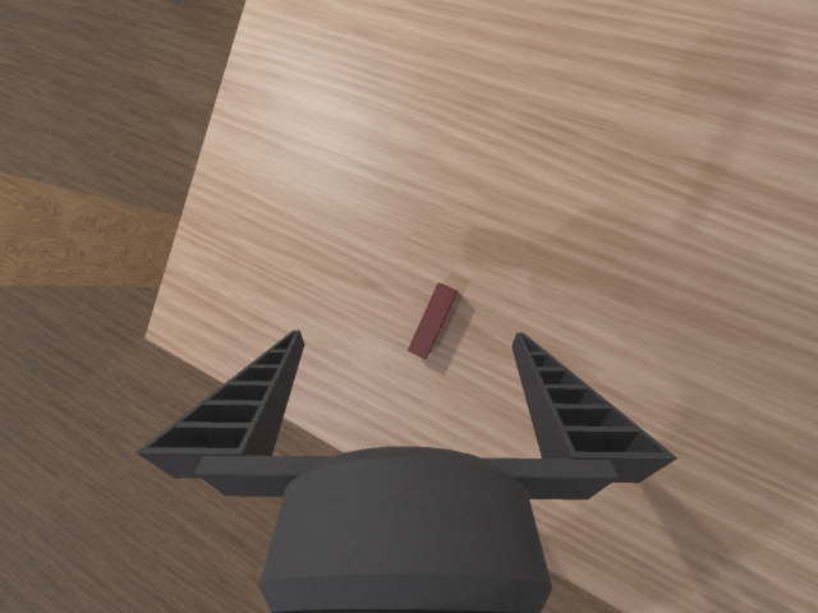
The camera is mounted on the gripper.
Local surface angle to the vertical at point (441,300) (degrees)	89 degrees
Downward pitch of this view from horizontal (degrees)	78 degrees
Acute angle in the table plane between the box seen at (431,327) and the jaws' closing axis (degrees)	67 degrees
